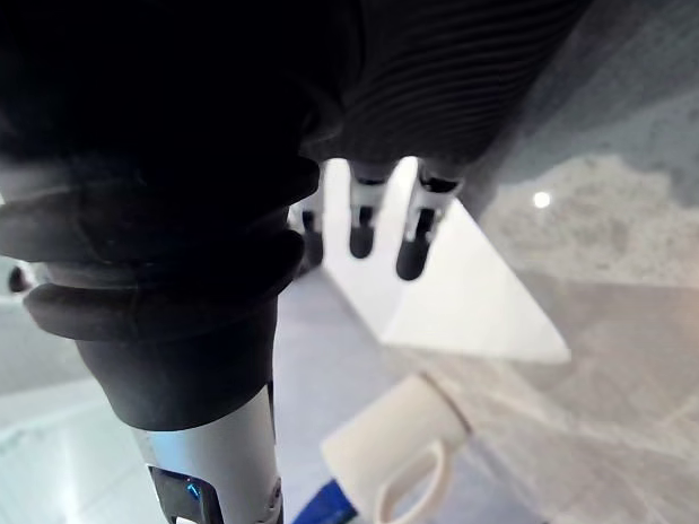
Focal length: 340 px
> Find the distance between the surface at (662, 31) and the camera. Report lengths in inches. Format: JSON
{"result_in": 2.9}
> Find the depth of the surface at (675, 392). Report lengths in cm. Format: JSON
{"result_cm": 12.2}
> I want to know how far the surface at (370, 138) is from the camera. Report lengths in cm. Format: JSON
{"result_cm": 8.9}
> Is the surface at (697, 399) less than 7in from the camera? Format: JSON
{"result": true}
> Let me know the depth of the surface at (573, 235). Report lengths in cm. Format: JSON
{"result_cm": 12.0}
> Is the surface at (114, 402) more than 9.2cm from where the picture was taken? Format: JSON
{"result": false}
